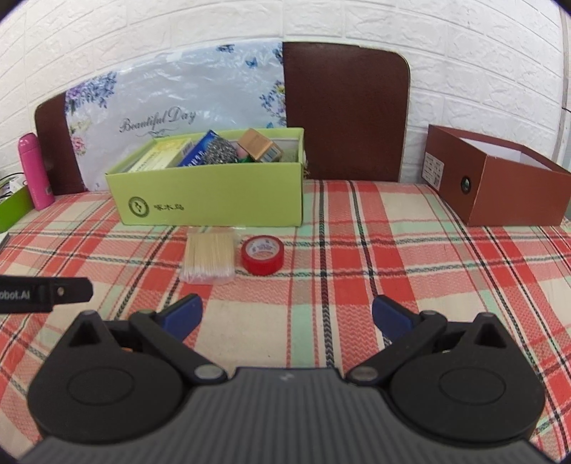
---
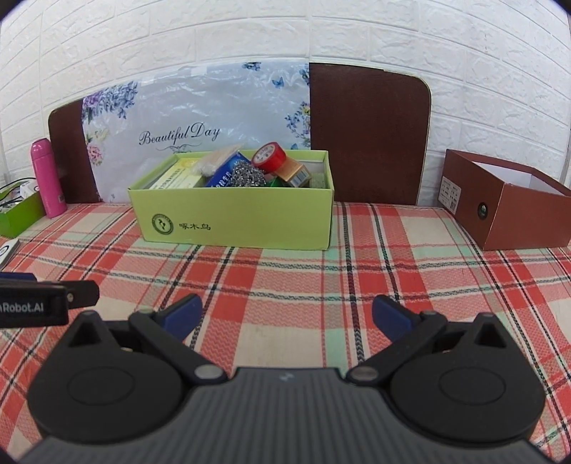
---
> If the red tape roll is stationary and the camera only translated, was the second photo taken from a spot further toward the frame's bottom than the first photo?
Yes.
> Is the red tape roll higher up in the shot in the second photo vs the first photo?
Yes.
